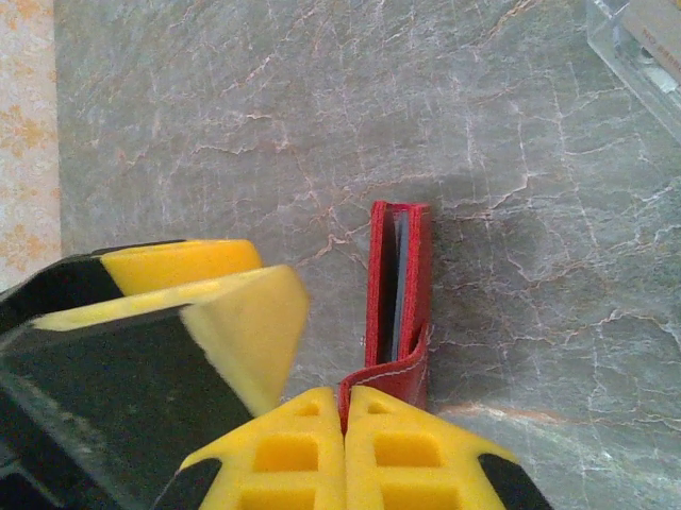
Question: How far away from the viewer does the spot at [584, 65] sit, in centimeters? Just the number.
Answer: 14.7

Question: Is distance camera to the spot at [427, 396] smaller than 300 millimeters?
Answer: yep

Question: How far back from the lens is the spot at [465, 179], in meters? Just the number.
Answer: 0.179

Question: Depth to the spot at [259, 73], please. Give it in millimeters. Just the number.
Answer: 257

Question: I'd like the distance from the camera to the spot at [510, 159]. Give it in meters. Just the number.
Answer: 0.166

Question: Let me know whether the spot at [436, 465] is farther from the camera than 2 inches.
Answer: yep

